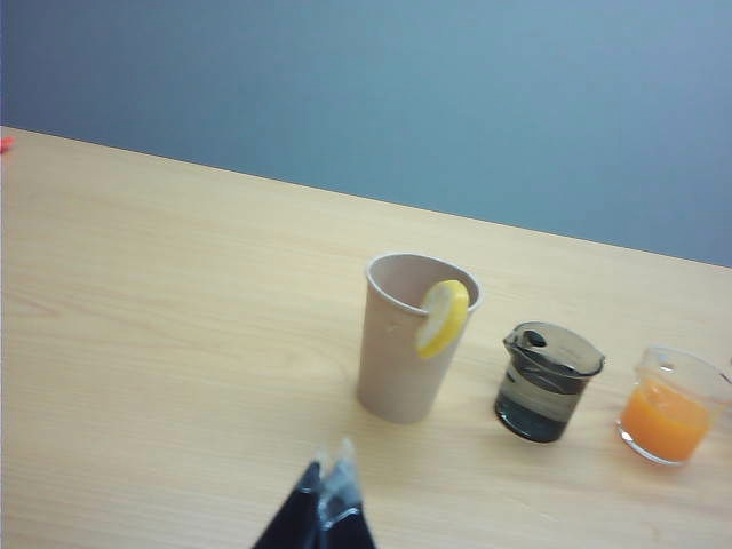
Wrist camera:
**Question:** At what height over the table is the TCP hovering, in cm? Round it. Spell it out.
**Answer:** Sixteen centimetres.

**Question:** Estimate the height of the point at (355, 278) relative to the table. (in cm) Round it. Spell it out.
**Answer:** Zero centimetres.

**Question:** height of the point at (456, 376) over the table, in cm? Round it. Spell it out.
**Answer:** Zero centimetres.

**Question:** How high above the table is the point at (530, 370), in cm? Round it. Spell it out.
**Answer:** Five centimetres.

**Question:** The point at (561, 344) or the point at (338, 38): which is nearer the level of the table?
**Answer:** The point at (561, 344).

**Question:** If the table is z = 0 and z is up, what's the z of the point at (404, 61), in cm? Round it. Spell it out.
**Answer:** Eighteen centimetres.

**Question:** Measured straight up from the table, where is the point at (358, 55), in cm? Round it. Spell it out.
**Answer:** Seventeen centimetres.

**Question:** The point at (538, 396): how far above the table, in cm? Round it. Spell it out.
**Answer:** Three centimetres.

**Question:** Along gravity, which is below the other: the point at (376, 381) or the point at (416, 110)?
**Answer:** The point at (376, 381).

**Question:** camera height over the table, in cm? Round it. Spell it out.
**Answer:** Twenty-four centimetres.

